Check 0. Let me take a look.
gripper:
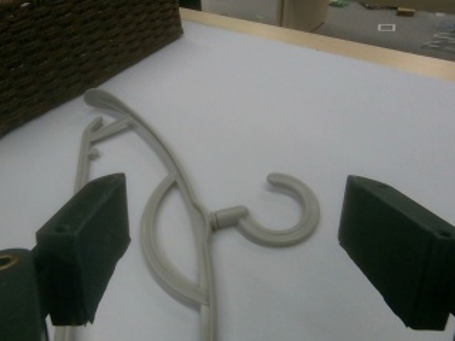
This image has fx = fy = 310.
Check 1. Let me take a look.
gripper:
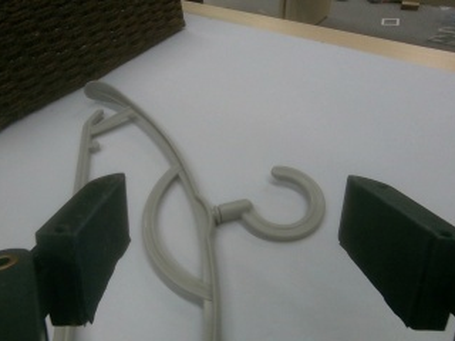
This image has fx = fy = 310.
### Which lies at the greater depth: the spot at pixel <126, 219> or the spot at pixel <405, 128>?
the spot at pixel <405, 128>

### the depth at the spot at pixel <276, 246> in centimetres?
around 21.4 cm

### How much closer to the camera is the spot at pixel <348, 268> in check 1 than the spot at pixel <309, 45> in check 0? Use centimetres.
27.4 cm

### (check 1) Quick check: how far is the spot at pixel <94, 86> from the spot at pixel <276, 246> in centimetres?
around 27.0 cm

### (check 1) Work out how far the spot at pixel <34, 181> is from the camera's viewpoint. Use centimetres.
around 26.6 cm

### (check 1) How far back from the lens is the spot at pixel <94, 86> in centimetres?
around 34.2 cm

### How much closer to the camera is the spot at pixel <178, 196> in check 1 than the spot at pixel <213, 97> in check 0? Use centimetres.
11.2 cm

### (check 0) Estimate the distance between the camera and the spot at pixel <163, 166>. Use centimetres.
around 28.2 cm

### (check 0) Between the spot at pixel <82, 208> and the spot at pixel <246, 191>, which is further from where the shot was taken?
the spot at pixel <246, 191>

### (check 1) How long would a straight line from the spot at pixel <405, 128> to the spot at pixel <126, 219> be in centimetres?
around 28.2 cm

